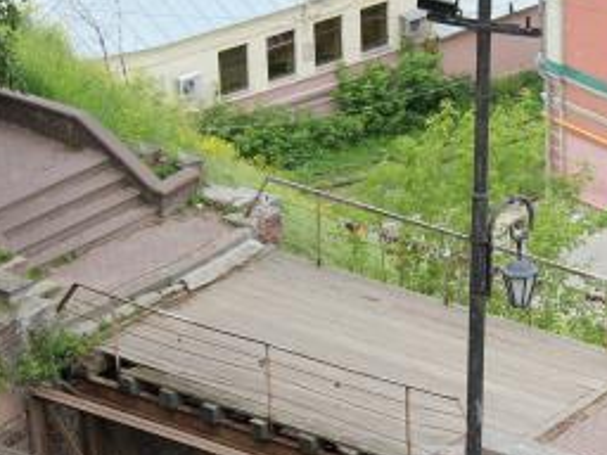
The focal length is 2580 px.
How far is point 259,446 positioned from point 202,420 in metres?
0.75

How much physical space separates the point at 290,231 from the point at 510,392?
604 cm

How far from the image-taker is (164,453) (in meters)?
28.8

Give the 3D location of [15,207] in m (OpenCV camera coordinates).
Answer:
(-3.40, -0.24, 30.44)

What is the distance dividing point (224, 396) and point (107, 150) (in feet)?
19.1

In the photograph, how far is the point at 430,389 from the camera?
2691 centimetres

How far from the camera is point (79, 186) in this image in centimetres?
3131

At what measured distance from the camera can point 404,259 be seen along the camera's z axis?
31317 mm

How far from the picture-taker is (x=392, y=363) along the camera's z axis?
27.6 metres

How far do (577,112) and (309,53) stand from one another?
20.4ft

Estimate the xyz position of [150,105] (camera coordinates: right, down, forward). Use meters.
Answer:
(-2.19, -1.74, 36.89)

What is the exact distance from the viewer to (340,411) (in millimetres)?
26427

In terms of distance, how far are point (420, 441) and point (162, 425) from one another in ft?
9.59

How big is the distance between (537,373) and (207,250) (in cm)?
474

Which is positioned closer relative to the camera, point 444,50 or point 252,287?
point 252,287

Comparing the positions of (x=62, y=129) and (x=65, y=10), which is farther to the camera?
(x=65, y=10)

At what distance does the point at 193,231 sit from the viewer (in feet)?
102

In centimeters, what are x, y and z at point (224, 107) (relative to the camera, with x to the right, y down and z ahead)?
(-162, -244, 5259)

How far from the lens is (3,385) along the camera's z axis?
2732 centimetres

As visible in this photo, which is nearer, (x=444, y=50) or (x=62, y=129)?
(x=62, y=129)

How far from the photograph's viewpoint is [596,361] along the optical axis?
91.1 feet
